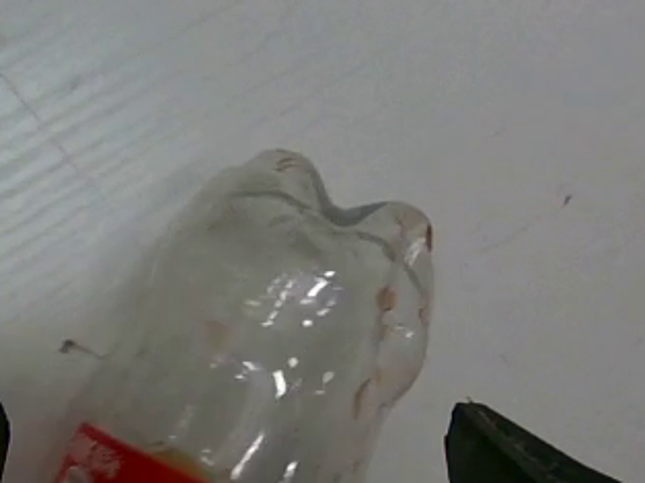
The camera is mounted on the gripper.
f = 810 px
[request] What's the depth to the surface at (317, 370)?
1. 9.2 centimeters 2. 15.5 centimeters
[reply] 2
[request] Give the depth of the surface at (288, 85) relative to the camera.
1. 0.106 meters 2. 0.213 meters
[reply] 2
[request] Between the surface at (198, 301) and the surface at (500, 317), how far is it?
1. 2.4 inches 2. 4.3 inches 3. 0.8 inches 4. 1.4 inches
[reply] 2
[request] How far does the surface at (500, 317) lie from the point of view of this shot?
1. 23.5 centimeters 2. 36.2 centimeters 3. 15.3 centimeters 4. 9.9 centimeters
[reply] 1
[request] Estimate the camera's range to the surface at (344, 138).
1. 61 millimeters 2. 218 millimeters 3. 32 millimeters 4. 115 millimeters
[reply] 2
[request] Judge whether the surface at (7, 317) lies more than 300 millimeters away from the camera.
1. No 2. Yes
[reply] 1
